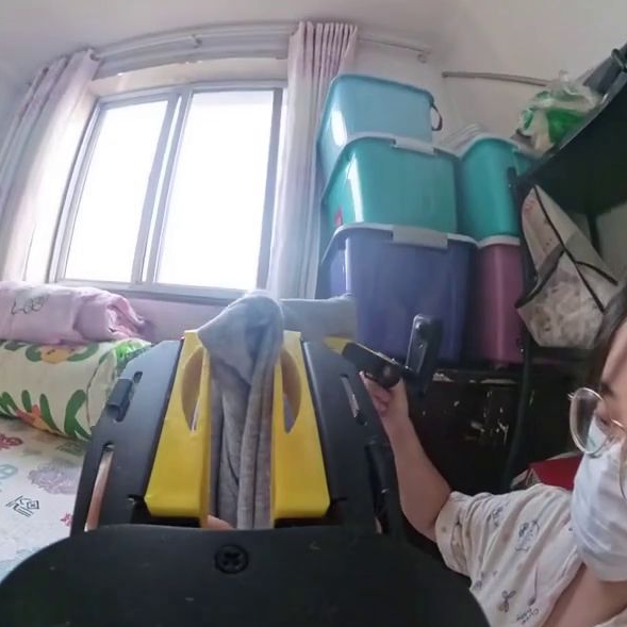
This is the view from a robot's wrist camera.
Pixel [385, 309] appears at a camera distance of one hundred six centimetres.
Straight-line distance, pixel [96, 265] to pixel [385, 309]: two hundred twenty-two centimetres.
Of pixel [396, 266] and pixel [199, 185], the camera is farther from pixel [199, 185].
